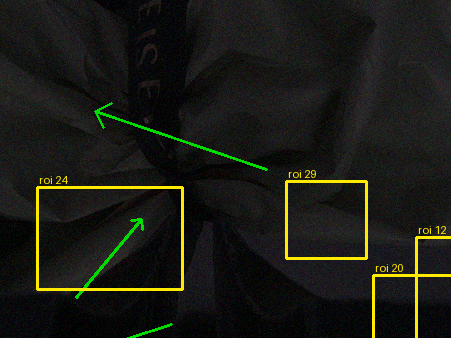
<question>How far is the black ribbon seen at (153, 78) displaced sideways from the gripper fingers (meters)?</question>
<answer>0.013 to the left</answer>
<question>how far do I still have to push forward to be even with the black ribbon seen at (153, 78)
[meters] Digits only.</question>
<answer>0.017</answer>
